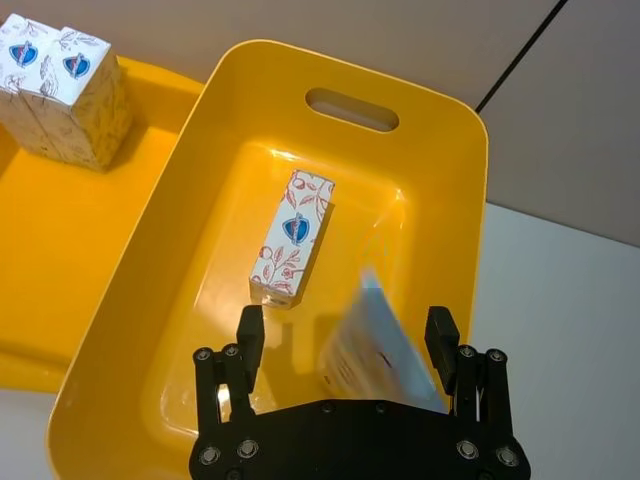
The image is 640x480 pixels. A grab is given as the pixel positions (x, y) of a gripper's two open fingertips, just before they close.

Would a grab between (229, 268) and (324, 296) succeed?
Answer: No

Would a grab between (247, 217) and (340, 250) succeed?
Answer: Yes

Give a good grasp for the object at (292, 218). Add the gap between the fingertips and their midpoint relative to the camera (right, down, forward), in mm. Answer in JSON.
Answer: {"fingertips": [[258, 229], [324, 253]], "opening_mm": 57, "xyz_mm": [-24, 2, 322]}

